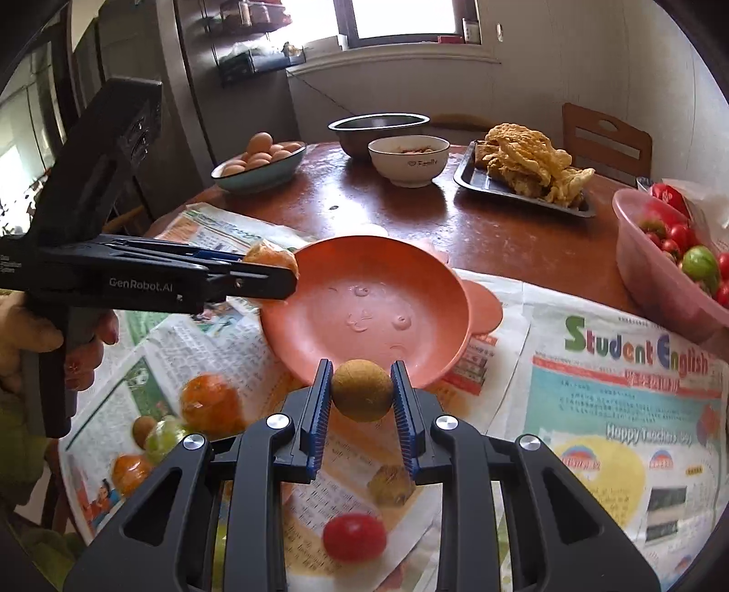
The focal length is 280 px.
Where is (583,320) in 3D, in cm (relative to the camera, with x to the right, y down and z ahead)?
(17.3, 1.6, 16.6)

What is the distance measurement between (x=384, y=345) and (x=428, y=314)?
0.126ft

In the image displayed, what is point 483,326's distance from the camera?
0.515ft

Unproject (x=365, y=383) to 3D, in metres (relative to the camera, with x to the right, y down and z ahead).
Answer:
(0.002, 0.031, 0.103)

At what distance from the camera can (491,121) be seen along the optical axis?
882 millimetres

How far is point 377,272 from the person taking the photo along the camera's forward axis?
230 mm

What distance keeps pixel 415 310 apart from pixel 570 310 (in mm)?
127

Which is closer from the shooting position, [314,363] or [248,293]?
[248,293]

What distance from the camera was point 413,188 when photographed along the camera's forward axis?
0.360m

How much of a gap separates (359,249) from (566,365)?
7.41 inches

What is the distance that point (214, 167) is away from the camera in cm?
75.5

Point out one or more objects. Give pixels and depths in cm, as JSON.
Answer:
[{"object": "egg bowl", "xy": [260, 164], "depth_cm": 40.4}, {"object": "small round brown fruit", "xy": [361, 390], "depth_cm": 10.2}, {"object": "white bowl", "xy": [408, 160], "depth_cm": 31.1}, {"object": "newspaper", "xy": [592, 387], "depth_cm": 13.4}, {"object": "red tomato", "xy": [354, 538], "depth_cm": 8.9}, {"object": "fried-food tray", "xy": [485, 181], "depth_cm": 36.5}]

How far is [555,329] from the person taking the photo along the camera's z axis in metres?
0.171

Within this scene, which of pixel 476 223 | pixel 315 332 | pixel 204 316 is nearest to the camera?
pixel 315 332

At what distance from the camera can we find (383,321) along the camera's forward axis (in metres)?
0.199

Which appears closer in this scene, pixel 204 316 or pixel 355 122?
pixel 204 316

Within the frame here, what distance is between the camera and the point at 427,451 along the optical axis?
0.217 feet

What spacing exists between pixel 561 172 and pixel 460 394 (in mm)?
339
